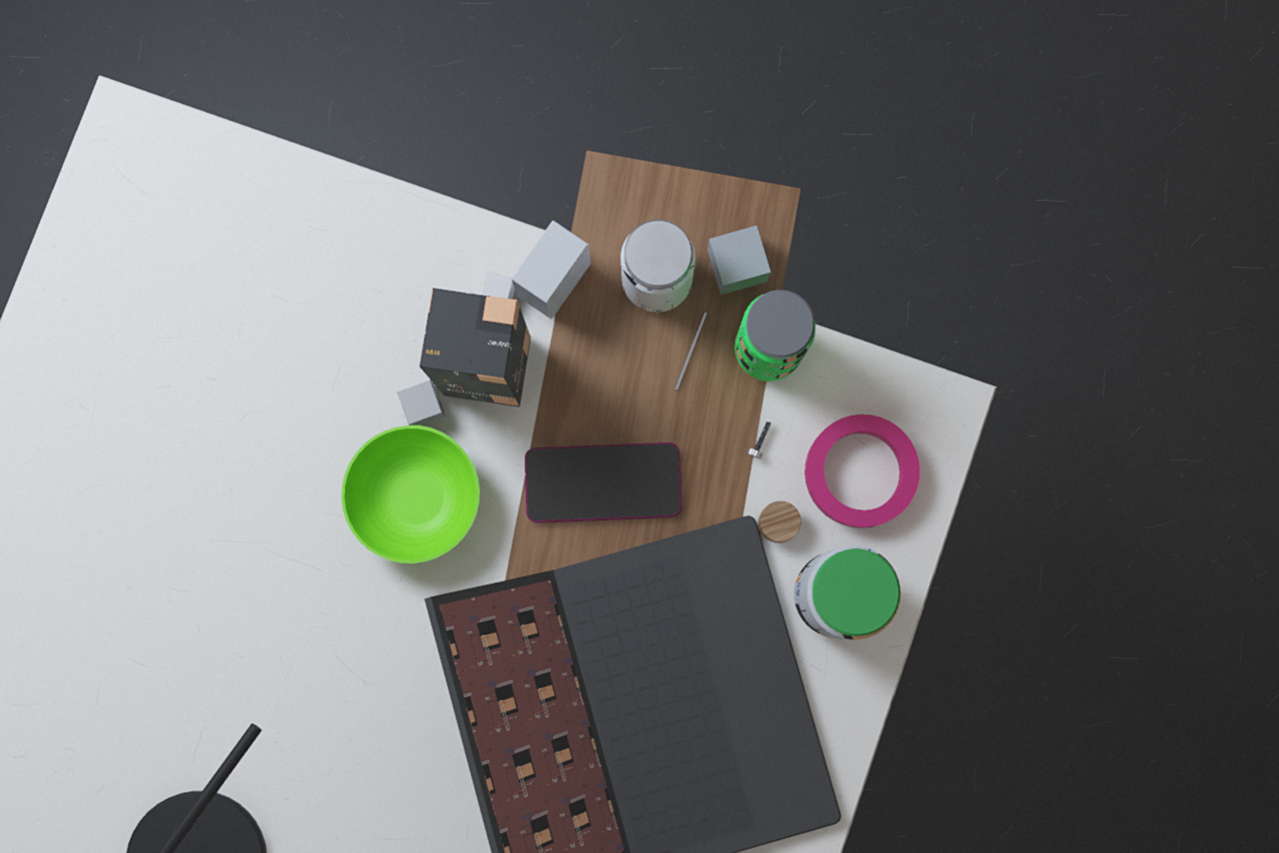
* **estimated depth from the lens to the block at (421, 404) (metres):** 1.59
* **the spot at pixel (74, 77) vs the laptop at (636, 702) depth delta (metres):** 0.84
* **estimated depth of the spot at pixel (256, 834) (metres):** 1.57
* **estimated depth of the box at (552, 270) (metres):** 1.55
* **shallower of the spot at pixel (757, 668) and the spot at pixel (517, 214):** spot at pixel (757, 668)
